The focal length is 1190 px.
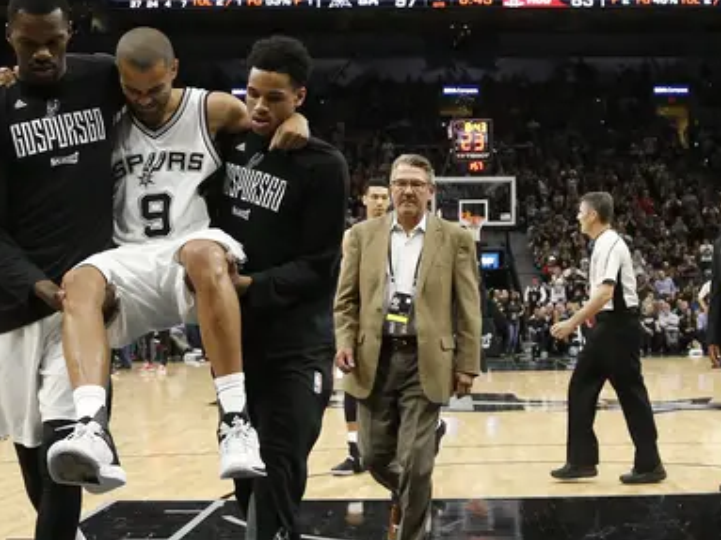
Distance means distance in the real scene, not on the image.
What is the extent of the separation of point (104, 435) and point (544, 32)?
36459 mm

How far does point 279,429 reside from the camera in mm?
4034

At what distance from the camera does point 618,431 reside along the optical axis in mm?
10741

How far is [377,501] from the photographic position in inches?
290

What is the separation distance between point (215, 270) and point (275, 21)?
3502cm

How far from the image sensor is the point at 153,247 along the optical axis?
3.81 meters

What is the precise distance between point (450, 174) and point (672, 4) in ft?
29.6

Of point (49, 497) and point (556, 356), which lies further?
point (556, 356)

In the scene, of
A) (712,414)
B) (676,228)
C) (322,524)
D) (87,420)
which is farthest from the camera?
(676,228)

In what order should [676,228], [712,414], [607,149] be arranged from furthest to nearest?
[607,149] → [676,228] → [712,414]

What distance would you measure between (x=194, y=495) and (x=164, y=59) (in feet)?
14.4

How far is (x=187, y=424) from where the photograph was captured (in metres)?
12.1

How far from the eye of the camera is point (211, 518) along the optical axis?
6.85 m

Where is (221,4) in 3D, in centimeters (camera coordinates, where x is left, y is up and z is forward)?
(393, 756, 3429)

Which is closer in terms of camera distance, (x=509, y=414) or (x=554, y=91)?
(x=509, y=414)

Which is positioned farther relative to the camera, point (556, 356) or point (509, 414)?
point (556, 356)

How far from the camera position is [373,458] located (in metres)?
5.71

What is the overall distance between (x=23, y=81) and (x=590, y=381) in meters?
4.88

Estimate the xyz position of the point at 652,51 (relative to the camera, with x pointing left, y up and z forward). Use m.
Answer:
(-9.63, 7.24, 38.33)

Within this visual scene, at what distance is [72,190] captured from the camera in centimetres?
386

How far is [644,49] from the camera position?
3836cm

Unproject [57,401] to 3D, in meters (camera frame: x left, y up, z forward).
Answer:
(0.92, -0.40, 3.79)

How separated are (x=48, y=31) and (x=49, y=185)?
1.56ft
